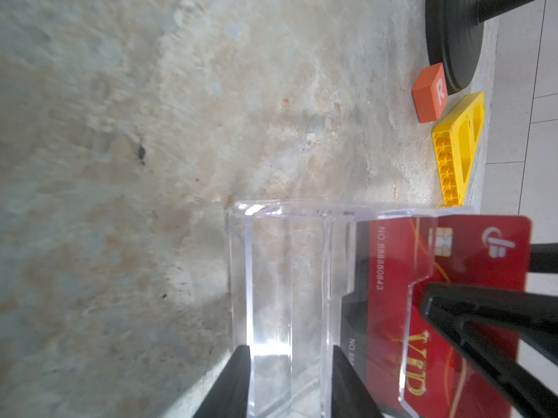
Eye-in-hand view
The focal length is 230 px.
point column 347, row 176 depth from viewpoint	15 cm
point column 134, row 88 depth from viewpoint	7 cm
point column 266, row 87 depth from viewpoint	10 cm
